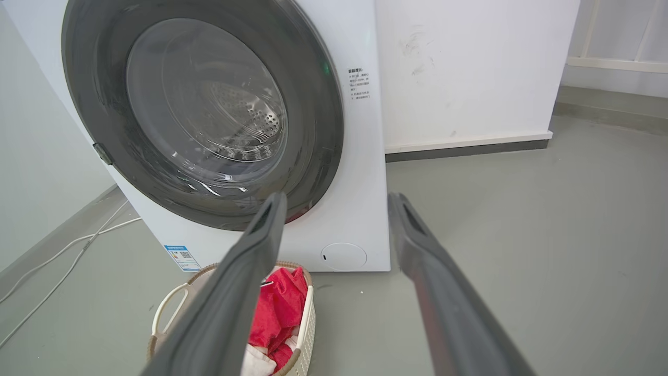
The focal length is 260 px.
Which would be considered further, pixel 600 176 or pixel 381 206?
pixel 600 176

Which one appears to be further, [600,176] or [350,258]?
[600,176]

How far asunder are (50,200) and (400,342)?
1.409m

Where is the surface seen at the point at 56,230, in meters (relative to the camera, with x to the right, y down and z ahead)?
(-1.156, 0.186, 1.036)

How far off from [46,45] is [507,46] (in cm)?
120.6

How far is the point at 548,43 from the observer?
2.760ft

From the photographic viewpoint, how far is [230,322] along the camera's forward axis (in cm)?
6.6

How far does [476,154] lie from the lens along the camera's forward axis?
3.587 feet

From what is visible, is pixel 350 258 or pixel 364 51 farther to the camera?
pixel 350 258

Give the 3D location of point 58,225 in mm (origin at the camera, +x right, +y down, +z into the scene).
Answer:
(-1150, 168, 1038)

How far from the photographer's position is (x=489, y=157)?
3.476 feet

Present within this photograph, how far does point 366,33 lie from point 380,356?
0.602 m

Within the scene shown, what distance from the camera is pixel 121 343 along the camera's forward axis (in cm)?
64.8

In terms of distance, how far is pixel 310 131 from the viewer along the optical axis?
41.9 cm

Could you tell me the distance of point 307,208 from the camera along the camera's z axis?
501mm

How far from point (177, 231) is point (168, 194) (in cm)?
16.0

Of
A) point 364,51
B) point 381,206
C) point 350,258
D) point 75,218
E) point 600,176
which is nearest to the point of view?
point 364,51

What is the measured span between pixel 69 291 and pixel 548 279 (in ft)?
4.744

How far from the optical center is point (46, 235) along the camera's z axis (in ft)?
3.262

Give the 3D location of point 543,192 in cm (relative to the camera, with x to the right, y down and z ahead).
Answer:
(71.0, 2.3, 84.5)

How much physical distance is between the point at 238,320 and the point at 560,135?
149.0 centimetres

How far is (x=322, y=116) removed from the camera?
1.294 ft

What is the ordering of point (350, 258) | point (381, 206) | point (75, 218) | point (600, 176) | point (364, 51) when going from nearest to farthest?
point (364, 51) → point (381, 206) → point (350, 258) → point (600, 176) → point (75, 218)
